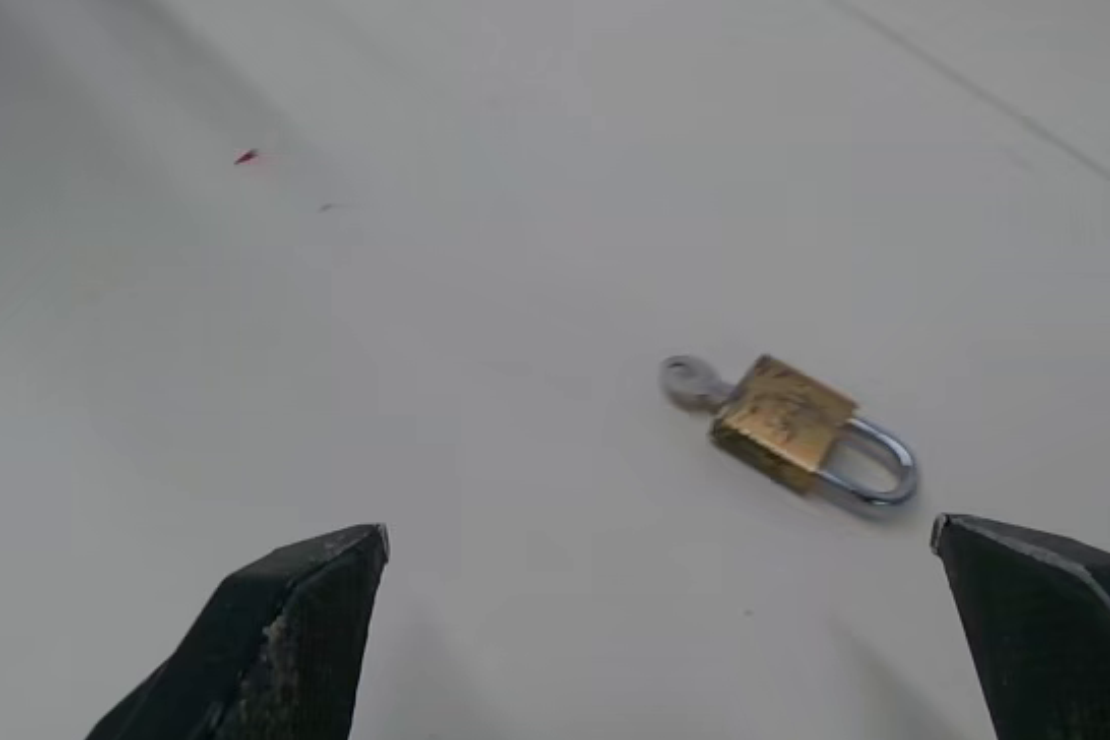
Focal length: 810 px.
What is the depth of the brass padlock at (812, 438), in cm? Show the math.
Real span ≈ 6.2 cm
Opposite edges: (665, 359), (914, 493)
Span in the image = sqrt((914 - 665)^2 + (493 - 359)^2) = 283 px
Distance = focal length * real span / span in the image = 810 * 6.2 / 283 = 17.7 cm
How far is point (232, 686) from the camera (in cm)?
6.3
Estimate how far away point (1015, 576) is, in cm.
8.4
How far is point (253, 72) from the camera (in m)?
0.23
